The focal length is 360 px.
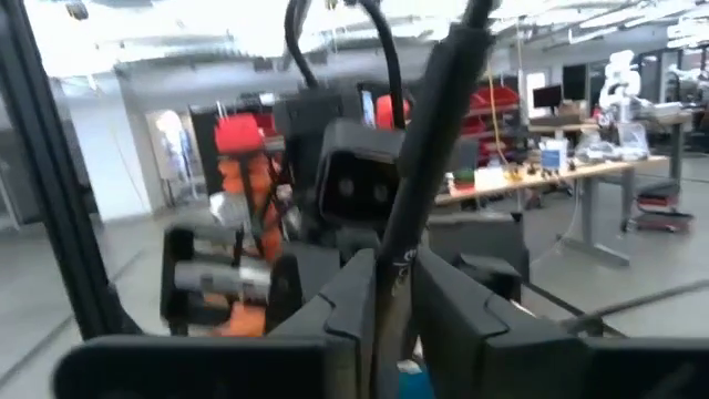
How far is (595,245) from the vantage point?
2.88m

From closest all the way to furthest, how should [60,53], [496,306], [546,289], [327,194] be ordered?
[496,306], [327,194], [546,289], [60,53]

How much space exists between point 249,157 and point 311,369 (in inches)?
96.05

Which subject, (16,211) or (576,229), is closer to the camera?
(576,229)

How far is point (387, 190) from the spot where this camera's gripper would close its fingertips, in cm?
9.0

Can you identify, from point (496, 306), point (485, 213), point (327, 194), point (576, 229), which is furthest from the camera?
point (576, 229)

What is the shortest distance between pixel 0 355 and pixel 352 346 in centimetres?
348.2

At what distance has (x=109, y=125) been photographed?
449.5 cm

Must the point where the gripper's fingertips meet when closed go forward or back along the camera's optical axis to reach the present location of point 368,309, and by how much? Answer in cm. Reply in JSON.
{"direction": "back", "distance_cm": 3.6}

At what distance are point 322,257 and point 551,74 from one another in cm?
541.3

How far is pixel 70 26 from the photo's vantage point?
11.712ft

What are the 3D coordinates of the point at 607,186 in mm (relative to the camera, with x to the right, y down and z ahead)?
(2265, -136, 3208)

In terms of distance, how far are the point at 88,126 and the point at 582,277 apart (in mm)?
5532

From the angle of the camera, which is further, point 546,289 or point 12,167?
point 12,167

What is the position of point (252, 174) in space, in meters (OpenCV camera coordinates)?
(-0.687, -0.179, 2.367)

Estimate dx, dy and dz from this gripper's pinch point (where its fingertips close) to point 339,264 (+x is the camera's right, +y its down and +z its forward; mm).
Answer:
(-19, 12, 64)

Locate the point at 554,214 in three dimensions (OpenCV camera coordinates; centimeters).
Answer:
(216.4, 13.8, 390.0)

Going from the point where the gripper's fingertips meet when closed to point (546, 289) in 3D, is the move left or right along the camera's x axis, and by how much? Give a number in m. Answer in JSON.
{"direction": "right", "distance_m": 1.287}

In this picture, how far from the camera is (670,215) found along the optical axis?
3.11 meters

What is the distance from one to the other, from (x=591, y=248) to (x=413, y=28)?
3.15 meters

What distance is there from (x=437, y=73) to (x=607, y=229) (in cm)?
382.6

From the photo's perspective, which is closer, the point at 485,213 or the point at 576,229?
the point at 485,213

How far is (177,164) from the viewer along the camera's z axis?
466.1 cm

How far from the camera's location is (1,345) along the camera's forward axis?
252.0 cm

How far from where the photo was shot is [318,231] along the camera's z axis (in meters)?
0.19

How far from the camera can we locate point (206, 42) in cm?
419.8

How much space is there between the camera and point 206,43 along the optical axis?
13.865ft
